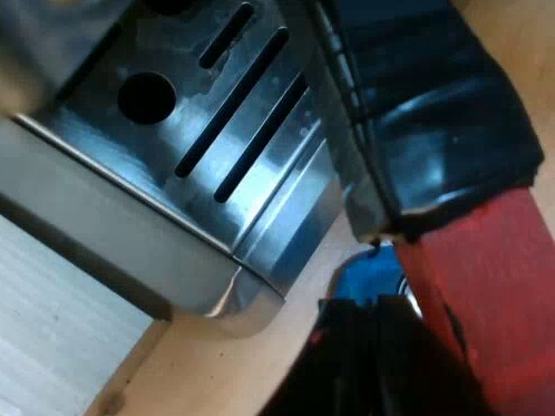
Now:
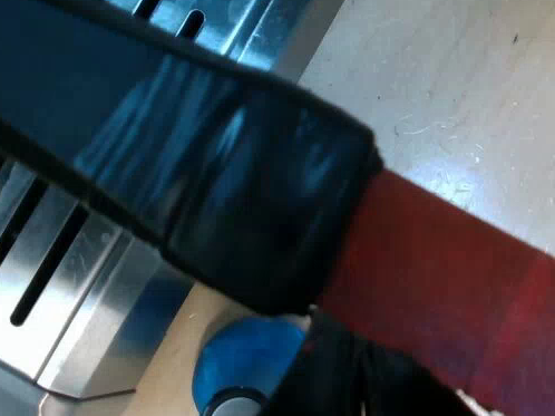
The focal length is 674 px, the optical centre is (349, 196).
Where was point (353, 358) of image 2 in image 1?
on the gripper
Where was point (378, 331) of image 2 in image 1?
on the gripper
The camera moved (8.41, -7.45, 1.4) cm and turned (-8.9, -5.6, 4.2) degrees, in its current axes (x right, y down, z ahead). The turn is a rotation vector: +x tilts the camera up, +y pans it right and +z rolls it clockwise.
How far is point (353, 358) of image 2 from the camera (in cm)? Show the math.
Same point in image 1: it moves with the camera, so can't triangulate
Depth by eye ≈ 9.5 cm
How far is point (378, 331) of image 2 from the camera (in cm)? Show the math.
Same point in image 1: it moves with the camera, so can't triangulate
Depth by eye ≈ 8.9 cm
